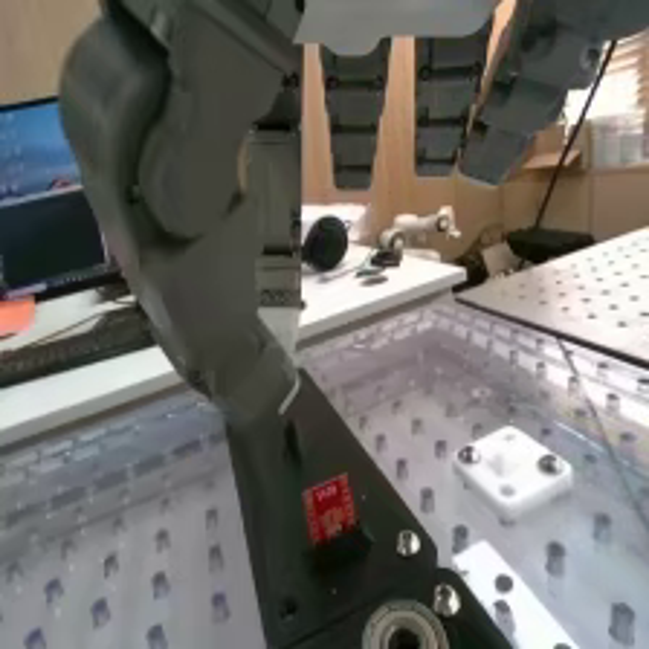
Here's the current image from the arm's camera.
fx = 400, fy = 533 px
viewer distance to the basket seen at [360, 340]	No basket in view
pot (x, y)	Not in the image
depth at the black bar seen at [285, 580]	0.156 m
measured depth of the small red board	0.163 m
